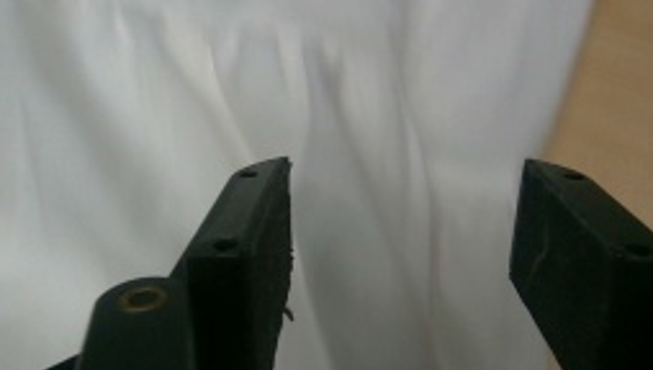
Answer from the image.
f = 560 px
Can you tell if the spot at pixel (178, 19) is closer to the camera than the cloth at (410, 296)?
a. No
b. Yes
a.
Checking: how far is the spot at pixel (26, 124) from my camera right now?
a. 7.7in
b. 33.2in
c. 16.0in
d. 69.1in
a.
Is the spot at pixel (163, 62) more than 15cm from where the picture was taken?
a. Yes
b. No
a.
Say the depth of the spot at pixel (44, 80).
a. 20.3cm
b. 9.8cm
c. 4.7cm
a.
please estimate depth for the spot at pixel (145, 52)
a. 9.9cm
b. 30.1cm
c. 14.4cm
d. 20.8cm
d.
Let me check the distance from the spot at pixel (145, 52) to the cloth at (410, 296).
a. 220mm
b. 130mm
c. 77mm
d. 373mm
b.
